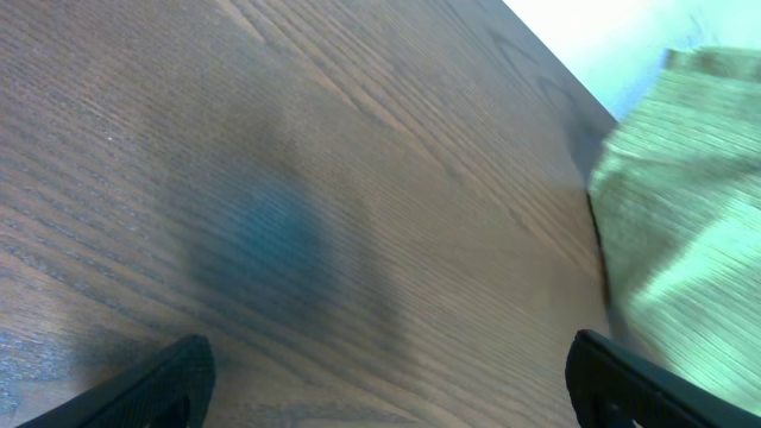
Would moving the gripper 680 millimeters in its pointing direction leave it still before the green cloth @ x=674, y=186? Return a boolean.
false
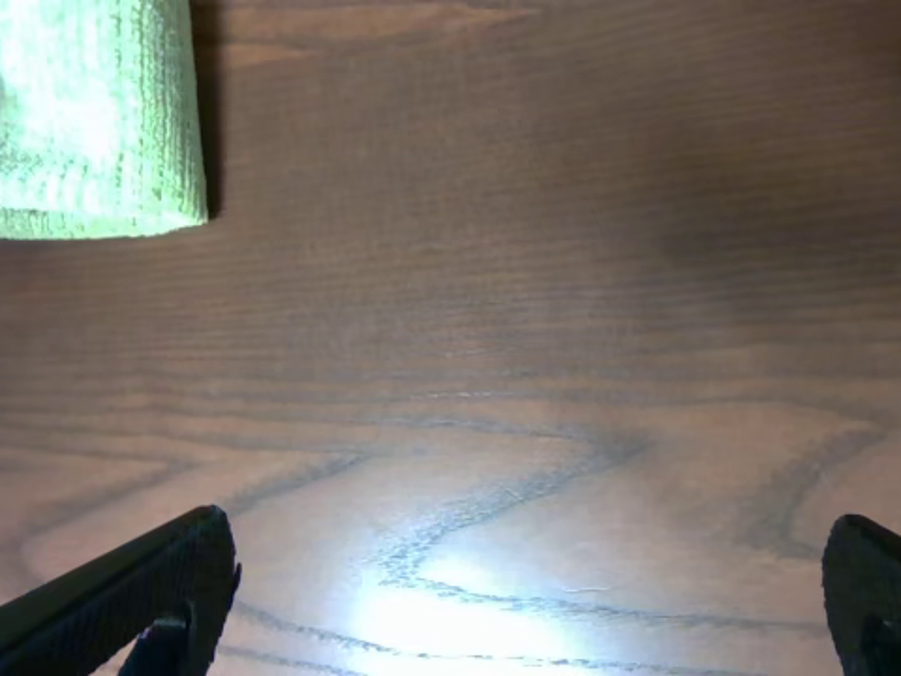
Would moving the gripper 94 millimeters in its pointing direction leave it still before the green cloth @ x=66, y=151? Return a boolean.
true
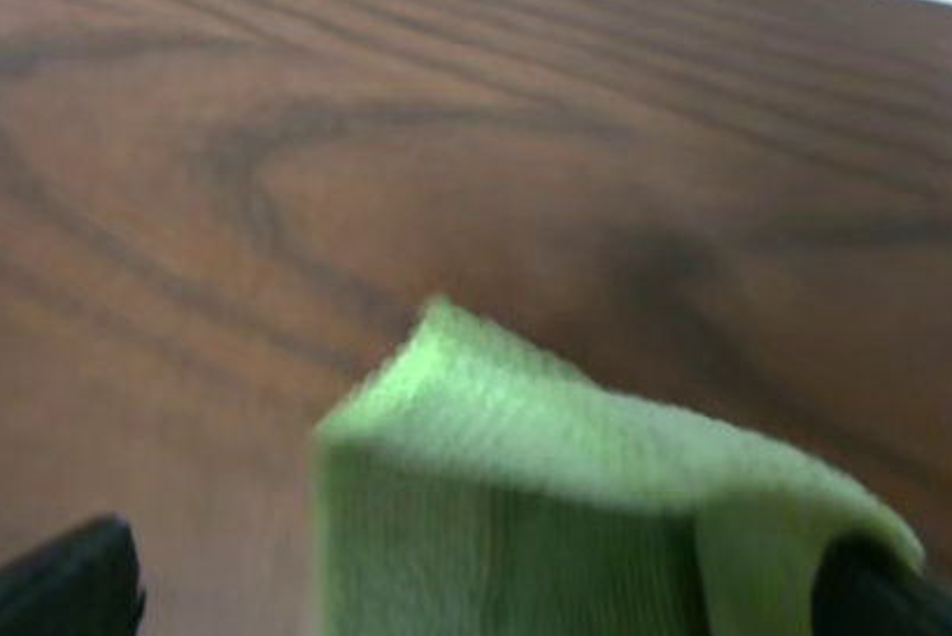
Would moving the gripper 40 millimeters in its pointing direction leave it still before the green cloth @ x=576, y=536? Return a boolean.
true
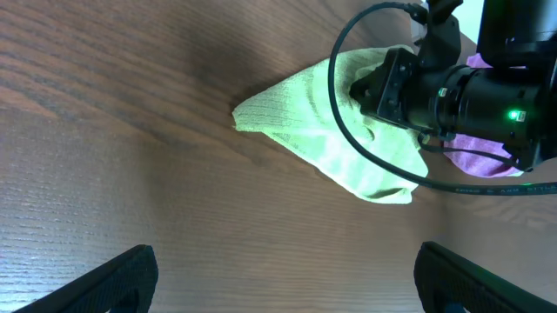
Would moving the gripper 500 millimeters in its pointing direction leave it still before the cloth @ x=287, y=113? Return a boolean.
false
